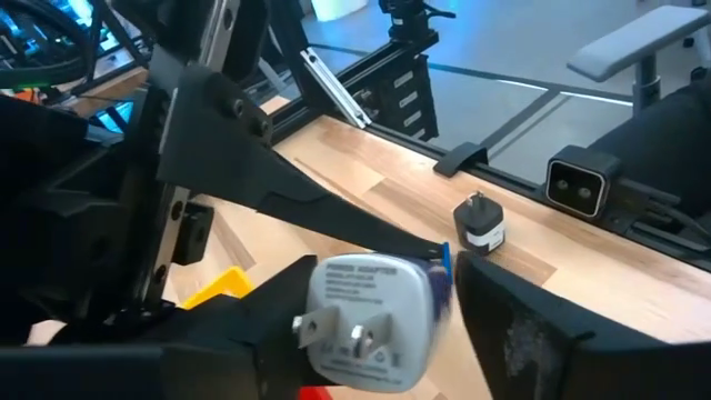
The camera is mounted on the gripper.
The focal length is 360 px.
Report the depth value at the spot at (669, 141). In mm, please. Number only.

563

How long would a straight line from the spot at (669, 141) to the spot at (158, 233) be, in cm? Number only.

72.5

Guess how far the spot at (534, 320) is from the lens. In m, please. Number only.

0.066

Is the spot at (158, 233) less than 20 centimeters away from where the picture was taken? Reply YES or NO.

YES

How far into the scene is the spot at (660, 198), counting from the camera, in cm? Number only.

25.0

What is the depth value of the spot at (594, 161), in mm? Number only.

274

